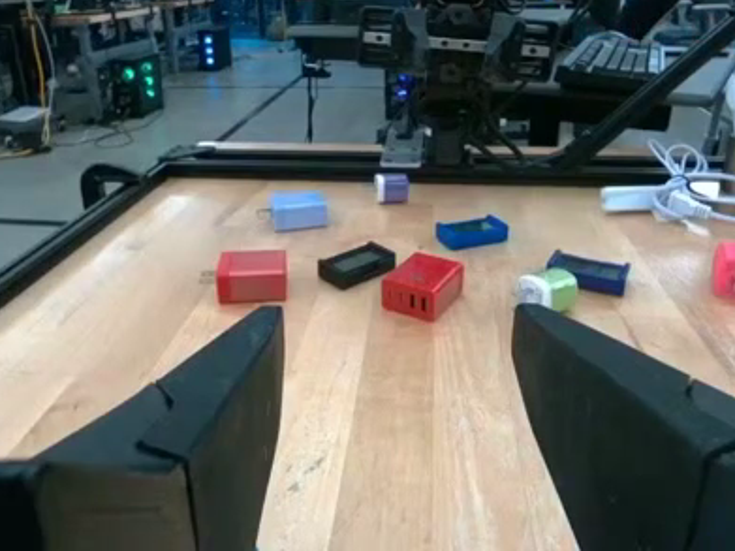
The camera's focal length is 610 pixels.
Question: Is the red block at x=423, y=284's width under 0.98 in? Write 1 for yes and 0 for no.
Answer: 0

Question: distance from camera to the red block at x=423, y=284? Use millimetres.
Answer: Looks like 461 mm.

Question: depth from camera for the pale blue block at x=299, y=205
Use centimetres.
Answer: The camera is 63.1 cm from the pale blue block at x=299, y=205.

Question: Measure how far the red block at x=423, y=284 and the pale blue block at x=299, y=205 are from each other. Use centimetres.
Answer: 20.9 cm or so.

